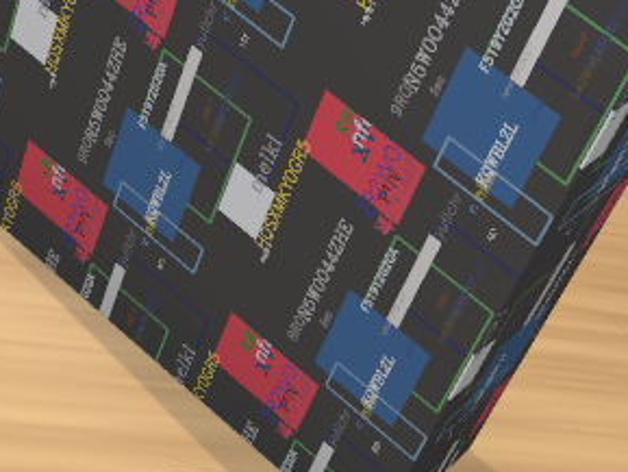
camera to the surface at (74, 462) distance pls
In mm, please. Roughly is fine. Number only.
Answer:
374
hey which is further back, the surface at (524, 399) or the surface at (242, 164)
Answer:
surface at (524, 399)
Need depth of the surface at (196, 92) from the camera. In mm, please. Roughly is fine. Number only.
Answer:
356
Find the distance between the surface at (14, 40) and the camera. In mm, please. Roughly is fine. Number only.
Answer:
389
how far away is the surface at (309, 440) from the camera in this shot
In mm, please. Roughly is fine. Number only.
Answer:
379
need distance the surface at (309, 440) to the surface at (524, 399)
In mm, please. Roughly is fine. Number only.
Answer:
87
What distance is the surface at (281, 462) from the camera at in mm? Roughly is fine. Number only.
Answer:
389
